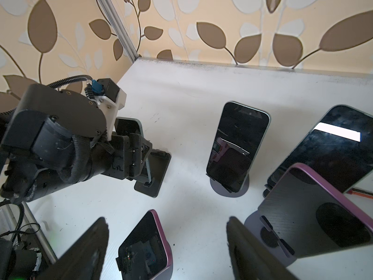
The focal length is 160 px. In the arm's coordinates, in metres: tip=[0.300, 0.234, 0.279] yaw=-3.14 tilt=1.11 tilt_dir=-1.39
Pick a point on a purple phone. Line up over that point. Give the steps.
Purple phone: at (146, 244)
Going straight down, the gripper lands at: (212, 247)
Gap right in the image ≈ -0.085 m
Gap up in the image ≈ -0.001 m
Image right, in the arm's axes = (cos(yaw), sin(yaw)) = (cos(-3.14), sin(-3.14)) = (-1.000, -0.002)
Image up, in the arm's axes = (-sin(yaw), cos(yaw)) = (0.002, -1.000)
Move = gap right × image right + gap up × image up = -0.085 × (-1.000, -0.002) + (-0.001) × (0.002, -1.000) = (0.085, 0.001) m
New position = tip + move = (0.300, 0.234) + (0.085, 0.001) = (0.385, 0.235) m
Distance to move = √(0.085² + 0.001²) = 0.085 m
Lined up before the move (within 0.02 m)? 0.085 ≥ 0.02, so no
